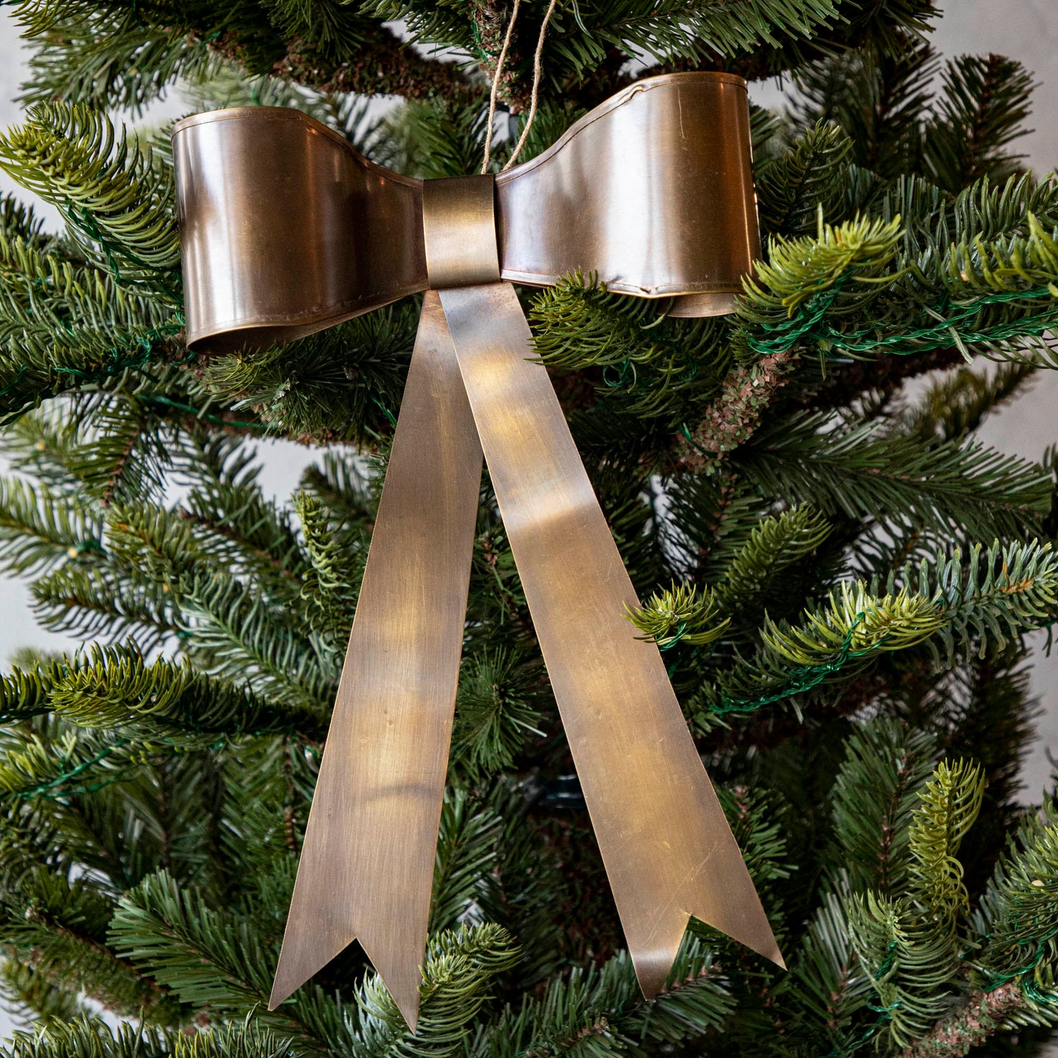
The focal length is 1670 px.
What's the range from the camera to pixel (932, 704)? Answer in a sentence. It's roughly 86.5cm from the lens.
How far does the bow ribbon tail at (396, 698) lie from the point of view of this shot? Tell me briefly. Approximately 66.7cm.
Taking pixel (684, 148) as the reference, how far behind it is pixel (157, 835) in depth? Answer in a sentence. Pixel (157, 835) is 22.0cm farther back.
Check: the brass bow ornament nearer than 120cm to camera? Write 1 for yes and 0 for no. 1
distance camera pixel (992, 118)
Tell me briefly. Estimated at 80.7cm.
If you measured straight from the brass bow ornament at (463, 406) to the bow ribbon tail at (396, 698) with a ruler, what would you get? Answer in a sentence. It comes to 12.4cm.
